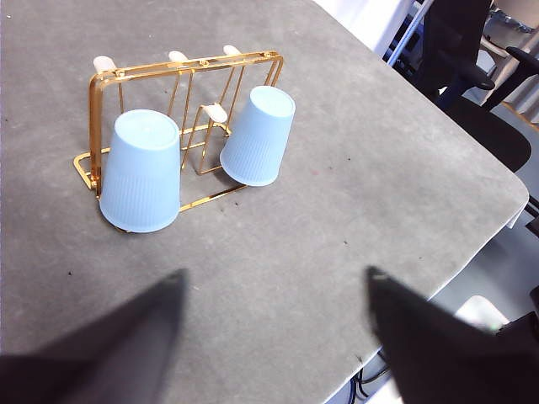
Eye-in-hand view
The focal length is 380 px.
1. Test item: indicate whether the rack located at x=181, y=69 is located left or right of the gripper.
left
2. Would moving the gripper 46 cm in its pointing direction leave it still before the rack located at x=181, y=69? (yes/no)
no
